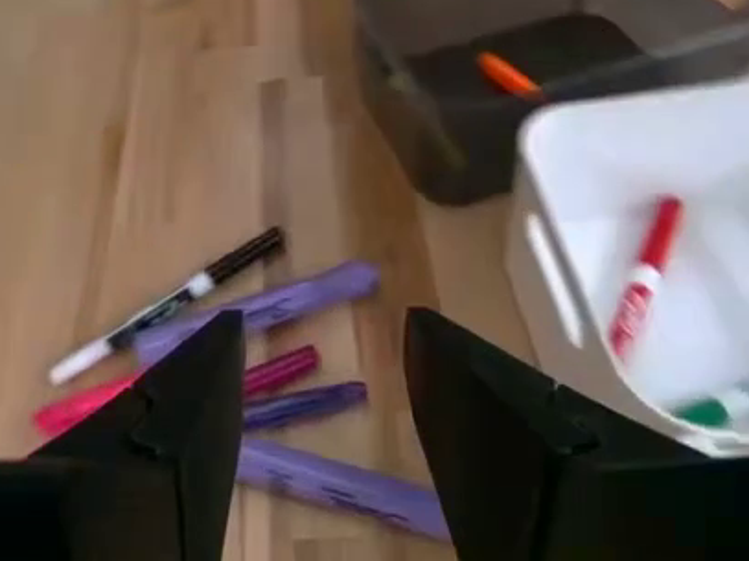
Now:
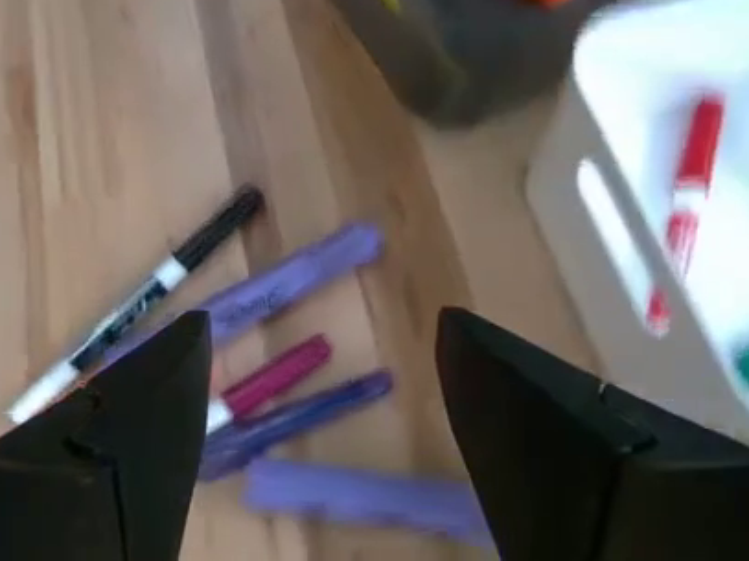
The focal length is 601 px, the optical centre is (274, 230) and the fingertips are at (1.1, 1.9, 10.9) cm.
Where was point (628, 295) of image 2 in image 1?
[564, 328]
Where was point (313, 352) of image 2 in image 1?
[304, 359]
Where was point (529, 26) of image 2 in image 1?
[498, 113]
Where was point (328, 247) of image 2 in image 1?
[329, 277]
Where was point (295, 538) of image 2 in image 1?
[263, 513]
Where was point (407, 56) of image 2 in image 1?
[413, 140]
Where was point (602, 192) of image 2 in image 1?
[542, 239]
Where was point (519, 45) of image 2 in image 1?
[501, 135]
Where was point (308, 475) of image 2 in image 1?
[287, 459]
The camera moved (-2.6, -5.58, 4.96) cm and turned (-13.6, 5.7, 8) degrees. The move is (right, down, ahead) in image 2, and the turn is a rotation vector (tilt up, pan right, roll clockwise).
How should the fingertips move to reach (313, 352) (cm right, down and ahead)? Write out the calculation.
Match in image 1: (304, 359)
Lens distortion: small
Without the rotation = (304, 359) rotated by (13.6, -5.7, -8) degrees = (251, 214)
Disparity in y = 214 - 352 = -138 px
Pixels from centre = 214 - 230 = -16 px
Depth = (focal length · move down - pixels from centre · move ahead) / disparity = (601 · (-5.58) - (-16) · 4.96) / (-138) = (-3353.58 - (-79.36)) / (-138) = -3274.22 / (-138) = 23.7 cm
Right of the camera = (x - centre x) · depth / focal length = (313 - 274) · 23.7 / 601 = 1.5 cm
Down from the camera = (y - centre y) · depth / focal length = (352 - 230) · 23.7 / 601 = 4.8 cm
Offset = (right, down, depth) - fingertips = (1.5, 4.8, 23.7) - (1.1, 1.9, 10.9) = (0.4, 2.9, 12.8) cm
Between the fingers? no
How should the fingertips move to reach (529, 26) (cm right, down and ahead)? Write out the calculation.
Match in image 1: (498, 113)
Lens distortion: small
Without the rotation = (498, 113) rotated by (13.6, -5.7, -8) degrees = (418, -67)
Disparity in x = 418 - 529 = -111 px
Pixels from centre = 418 - 274 = 144 px
Depth = (focal length · move right - pixels from centre · move ahead) / disparity = (601 · (-2.6) - 144 · 4.96) / (-111) = (-1562.6 - 714.24) / (-111) = -2276.84 / (-111) = 20.5 cm
Right of the camera = (x - centre x) · depth / focal length = (529 - 274) · 20.5 / 601 = 8.7 cm
Down from the camera = (y - centre y) · depth / focal length = (26 - 230) · 20.5 / 601 = -7.0 cm
Offset = (right, down, depth) - fingertips = (8.7, -7.0, 20.5) - (1.1, 1.9, 10.9) = (7.6, -8.9, 9.6) cm
Between the fingers? no
